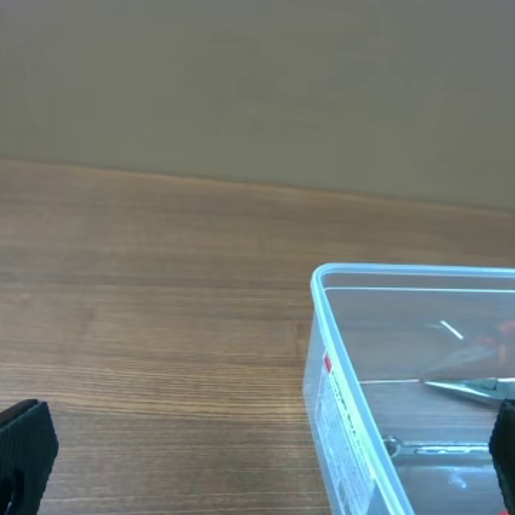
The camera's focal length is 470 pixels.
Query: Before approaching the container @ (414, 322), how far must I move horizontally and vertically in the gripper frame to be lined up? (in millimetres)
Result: Right: 97 mm / down: 112 mm.
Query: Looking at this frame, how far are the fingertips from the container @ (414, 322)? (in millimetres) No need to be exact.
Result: 252 mm.
